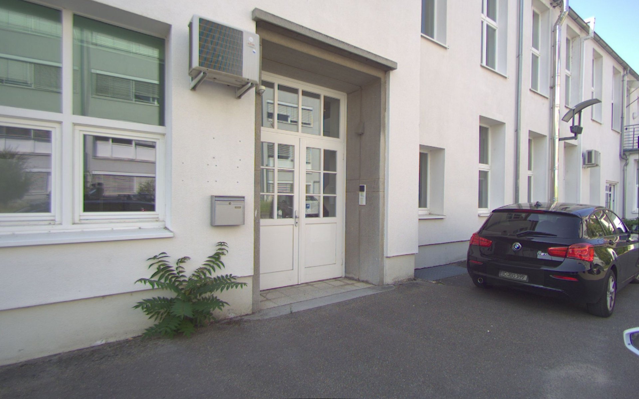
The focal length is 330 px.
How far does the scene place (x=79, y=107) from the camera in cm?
325

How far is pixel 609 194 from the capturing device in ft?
51.5

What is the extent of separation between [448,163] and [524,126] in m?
4.11

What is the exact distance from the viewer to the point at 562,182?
12.5 m

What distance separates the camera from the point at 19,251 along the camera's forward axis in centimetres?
273

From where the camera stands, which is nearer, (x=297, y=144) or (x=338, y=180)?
(x=297, y=144)

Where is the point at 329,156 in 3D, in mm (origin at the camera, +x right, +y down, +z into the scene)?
(135, -805, 6069)

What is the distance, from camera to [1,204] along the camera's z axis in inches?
116

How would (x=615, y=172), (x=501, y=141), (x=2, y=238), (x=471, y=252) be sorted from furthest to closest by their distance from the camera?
1. (x=615, y=172)
2. (x=501, y=141)
3. (x=471, y=252)
4. (x=2, y=238)

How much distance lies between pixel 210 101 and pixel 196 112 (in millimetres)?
208

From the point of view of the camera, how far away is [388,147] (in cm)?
539

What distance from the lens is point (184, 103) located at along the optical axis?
137 inches

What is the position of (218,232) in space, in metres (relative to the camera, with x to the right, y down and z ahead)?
(-1.17, 0.33, 3.72)

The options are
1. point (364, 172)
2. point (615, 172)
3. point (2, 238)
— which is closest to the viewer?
point (2, 238)

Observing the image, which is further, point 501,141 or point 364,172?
point 501,141

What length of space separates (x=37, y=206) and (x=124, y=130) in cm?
105

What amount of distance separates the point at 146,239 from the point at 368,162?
3.52 m

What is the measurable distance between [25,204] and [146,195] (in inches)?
39.2

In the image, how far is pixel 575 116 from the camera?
419 inches

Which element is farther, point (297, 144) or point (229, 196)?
point (297, 144)

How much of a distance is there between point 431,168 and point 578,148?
906cm

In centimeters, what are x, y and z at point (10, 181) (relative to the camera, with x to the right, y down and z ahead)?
(-286, -18, 300)

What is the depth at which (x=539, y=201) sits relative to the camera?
10674 mm
